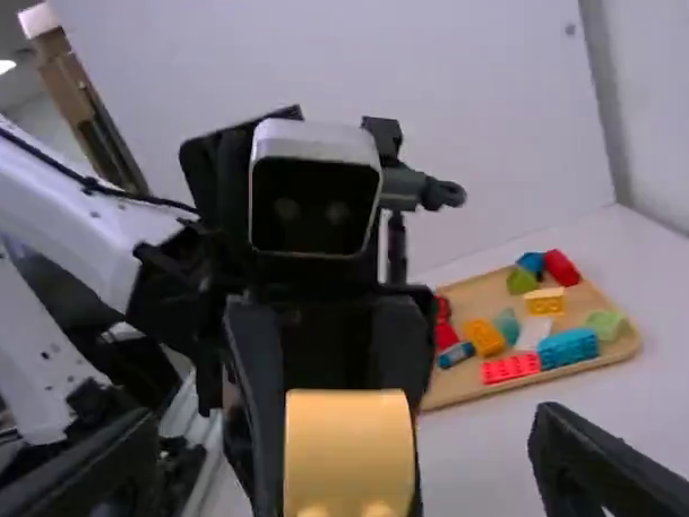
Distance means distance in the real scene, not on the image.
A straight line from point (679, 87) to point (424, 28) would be 36.4 centimeters long.
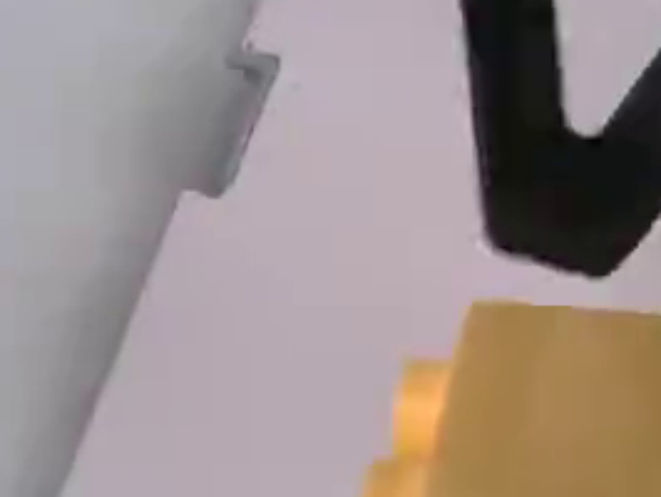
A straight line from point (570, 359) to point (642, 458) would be 1.4 centimeters long.
